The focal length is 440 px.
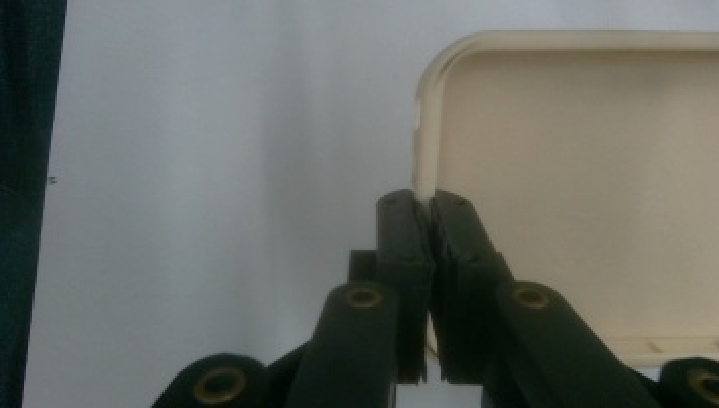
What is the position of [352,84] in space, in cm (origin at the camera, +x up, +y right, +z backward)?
(5.6, -0.3, -20.7)

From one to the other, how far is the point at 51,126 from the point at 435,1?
0.19 metres

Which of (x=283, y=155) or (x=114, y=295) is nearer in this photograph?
(x=114, y=295)

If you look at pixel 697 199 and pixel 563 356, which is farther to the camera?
pixel 697 199

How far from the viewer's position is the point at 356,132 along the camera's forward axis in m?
0.20

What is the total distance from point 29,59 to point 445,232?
25.4 cm

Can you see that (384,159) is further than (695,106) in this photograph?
Yes

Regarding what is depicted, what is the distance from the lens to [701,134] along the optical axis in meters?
0.09

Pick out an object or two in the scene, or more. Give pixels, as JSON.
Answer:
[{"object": "thin wall", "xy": [421, 155]}]

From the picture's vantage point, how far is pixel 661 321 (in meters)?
0.10

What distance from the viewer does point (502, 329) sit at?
6.2 centimetres

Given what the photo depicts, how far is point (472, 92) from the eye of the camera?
8.6cm

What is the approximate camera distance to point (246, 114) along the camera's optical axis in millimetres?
194

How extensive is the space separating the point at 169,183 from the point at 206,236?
2.6 centimetres

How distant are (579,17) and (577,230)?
0.668ft

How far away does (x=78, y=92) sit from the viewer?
0.601ft

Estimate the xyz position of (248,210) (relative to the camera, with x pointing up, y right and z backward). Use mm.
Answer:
(-2, -45, -184)

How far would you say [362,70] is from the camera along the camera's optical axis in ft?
0.69
